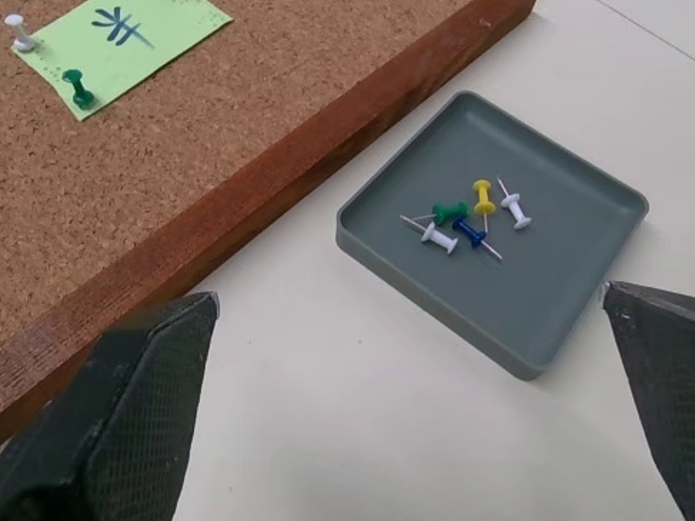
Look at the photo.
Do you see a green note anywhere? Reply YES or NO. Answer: YES.
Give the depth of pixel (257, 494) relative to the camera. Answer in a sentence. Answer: In camera coordinates, pixel (257, 494) has a depth of 16.6 centimeters.
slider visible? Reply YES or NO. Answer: NO.
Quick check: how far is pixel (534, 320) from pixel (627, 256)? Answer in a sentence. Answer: The estimated distance from pixel (627, 256) to pixel (534, 320) is 5.3 centimeters.
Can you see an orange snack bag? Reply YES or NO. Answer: NO.
